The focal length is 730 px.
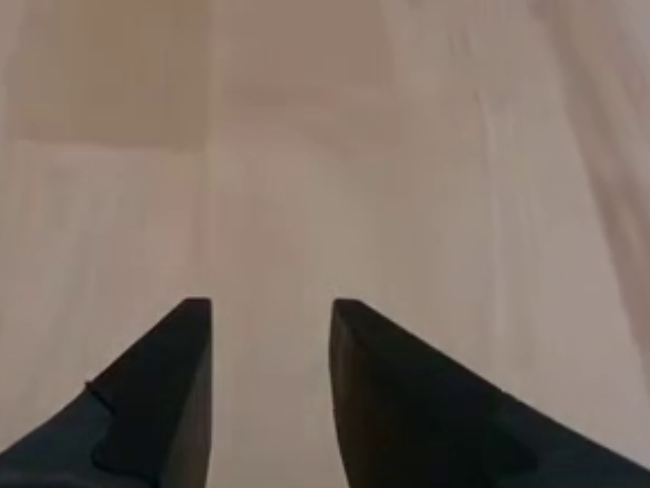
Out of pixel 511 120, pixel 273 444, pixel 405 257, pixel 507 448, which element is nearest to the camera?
pixel 507 448

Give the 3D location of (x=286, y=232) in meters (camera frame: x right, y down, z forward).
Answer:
(-0.009, -0.003, 0.166)

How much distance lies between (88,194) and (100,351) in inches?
1.46

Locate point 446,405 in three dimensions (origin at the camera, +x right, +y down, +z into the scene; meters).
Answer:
(0.011, 0.016, 0.075)

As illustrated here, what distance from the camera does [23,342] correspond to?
0.452 ft

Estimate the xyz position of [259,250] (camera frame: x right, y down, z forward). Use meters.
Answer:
(-0.015, 0.001, 0.162)

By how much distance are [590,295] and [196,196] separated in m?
0.09

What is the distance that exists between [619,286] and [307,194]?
0.07 m

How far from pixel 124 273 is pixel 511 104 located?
11.4cm

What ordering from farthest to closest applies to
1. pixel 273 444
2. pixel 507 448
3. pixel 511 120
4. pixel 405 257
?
pixel 511 120, pixel 405 257, pixel 273 444, pixel 507 448

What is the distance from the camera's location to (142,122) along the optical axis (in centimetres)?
17.0

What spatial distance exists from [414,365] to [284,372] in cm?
6.9

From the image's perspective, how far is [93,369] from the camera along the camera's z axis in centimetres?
13.9

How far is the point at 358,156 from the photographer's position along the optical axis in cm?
18.2

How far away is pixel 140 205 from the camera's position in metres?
0.16

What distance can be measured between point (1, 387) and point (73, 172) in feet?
0.17

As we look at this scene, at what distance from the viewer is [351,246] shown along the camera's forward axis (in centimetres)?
16.9

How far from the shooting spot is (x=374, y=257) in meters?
0.17

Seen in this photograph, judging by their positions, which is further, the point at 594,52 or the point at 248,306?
the point at 594,52

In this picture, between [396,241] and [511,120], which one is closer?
[396,241]

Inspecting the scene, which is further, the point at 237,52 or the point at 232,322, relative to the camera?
the point at 237,52

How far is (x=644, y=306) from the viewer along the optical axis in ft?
0.60

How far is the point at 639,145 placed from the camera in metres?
0.21
